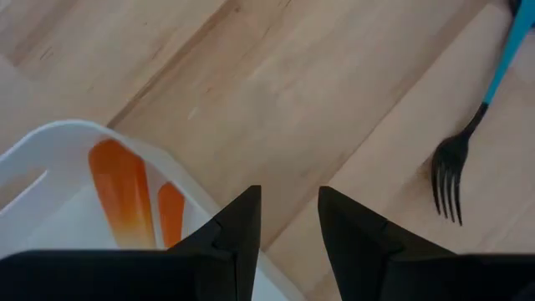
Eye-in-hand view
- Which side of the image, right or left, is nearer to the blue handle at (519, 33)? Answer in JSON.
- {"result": "right"}
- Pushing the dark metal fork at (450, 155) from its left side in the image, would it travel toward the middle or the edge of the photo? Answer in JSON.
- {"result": "the edge"}
